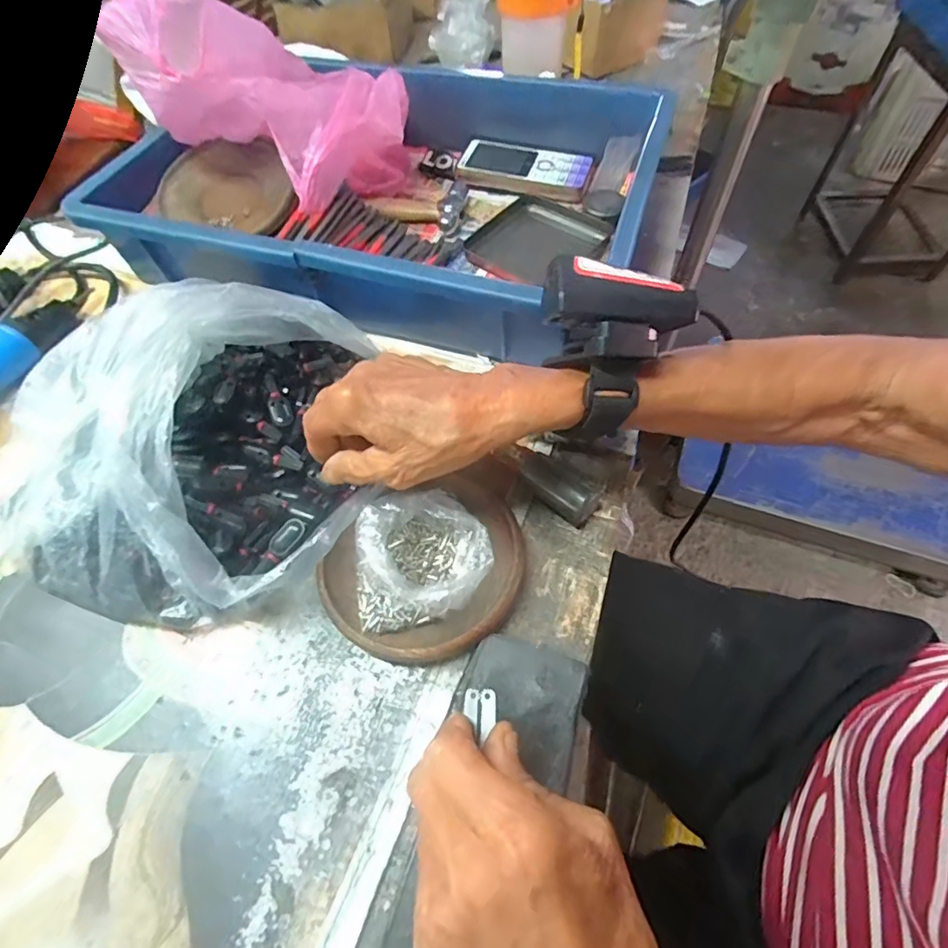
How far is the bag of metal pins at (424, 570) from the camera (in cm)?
30.2
